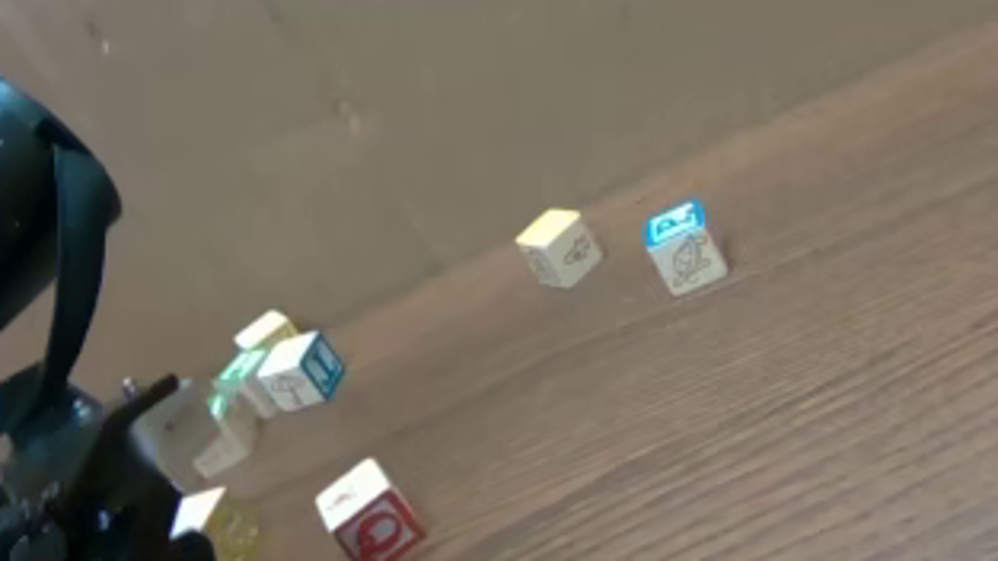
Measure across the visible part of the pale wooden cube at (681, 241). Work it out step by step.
True size ~ 4.0 cm
Endpoints: (666, 211), (703, 285)
Size in pixels = sqrt((703 - 666)**2 + (285 - 211)**2) = 83 px
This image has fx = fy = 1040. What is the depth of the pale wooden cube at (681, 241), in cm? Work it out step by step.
Distance from the camera = focal length * true size / size in pixels = 1040 * 4.0 / 83 = 50.1 cm
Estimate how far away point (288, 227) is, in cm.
65.5
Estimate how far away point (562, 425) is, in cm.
45.5
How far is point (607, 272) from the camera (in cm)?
55.6
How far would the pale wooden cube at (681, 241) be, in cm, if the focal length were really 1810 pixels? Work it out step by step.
Distance from the camera = focal length * true size / size in pixels = 1810 * 4.0 / 83 = 87.2 cm
